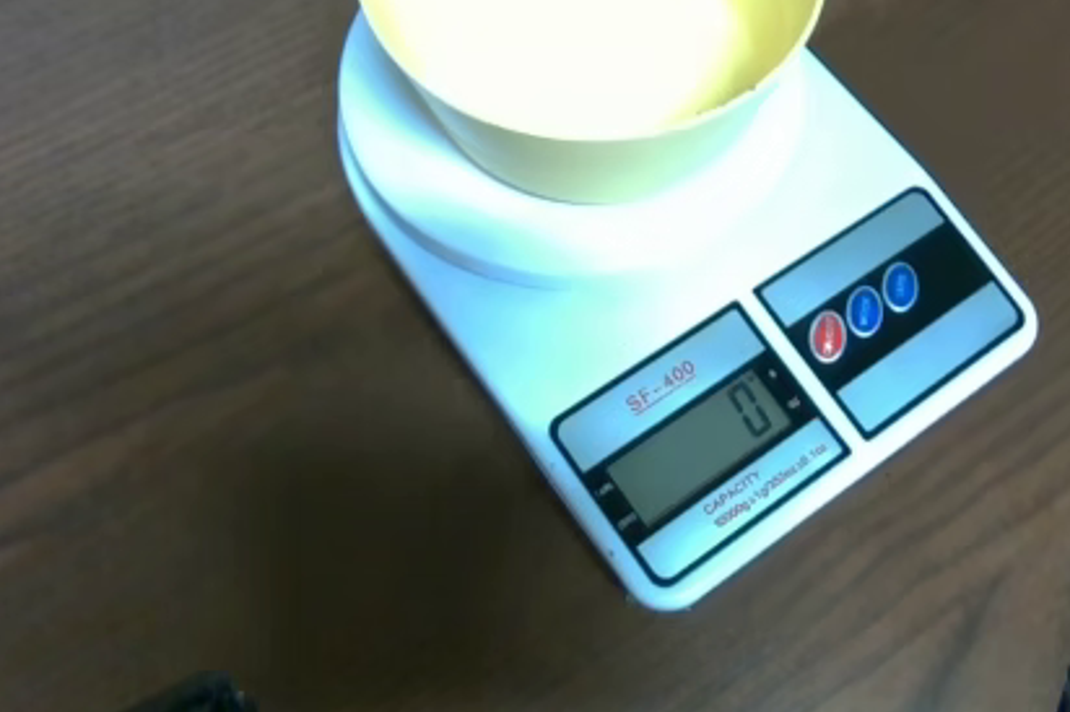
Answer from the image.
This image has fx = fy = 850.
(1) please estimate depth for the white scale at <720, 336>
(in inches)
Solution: 10 in
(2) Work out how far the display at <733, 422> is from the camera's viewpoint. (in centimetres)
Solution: 24 cm
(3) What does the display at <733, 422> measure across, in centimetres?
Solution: 2 cm
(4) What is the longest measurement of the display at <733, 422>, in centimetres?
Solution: 5 cm
